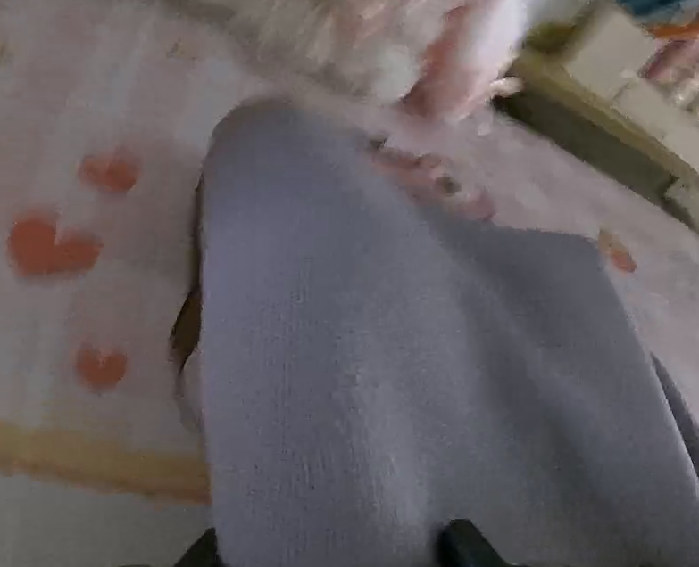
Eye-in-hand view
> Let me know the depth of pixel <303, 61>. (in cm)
36.1
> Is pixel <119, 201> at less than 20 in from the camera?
Yes.
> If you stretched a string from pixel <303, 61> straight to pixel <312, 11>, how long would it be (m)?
0.030
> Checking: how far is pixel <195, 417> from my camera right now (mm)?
199
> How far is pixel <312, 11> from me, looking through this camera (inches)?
13.6
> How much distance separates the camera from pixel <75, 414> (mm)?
180
